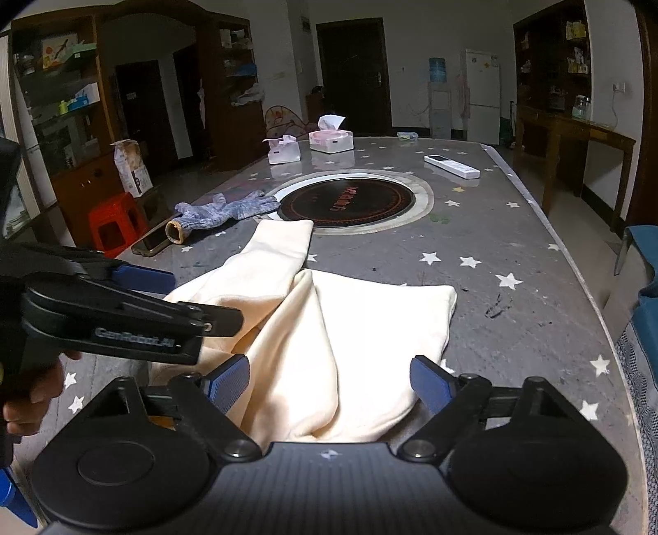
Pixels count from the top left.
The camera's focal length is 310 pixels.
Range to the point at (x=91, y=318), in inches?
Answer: That's 3.7 in.
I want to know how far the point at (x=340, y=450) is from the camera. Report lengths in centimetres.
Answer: Somewhere near 5.6 cm.
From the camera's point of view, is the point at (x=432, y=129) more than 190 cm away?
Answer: yes
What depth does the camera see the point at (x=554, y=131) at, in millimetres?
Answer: Maybe 1354 mm.
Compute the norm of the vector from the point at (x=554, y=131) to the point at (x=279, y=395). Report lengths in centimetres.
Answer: My estimate is 214.0 cm.
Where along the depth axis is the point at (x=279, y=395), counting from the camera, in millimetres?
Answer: It's about 194 mm away.
